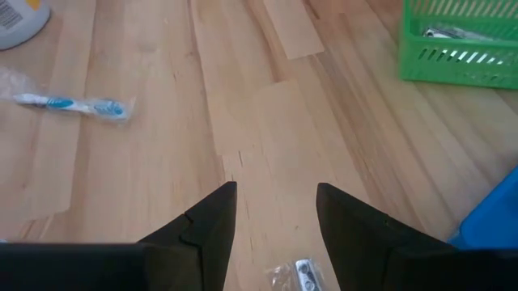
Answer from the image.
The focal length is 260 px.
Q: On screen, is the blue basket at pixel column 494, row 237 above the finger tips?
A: No
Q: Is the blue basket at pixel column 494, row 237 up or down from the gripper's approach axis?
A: Down
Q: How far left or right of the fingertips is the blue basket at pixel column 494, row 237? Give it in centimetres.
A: Right: 14.9 cm
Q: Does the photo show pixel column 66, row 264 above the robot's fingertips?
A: No
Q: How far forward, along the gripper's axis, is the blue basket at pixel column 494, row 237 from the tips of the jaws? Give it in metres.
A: 0.048 m
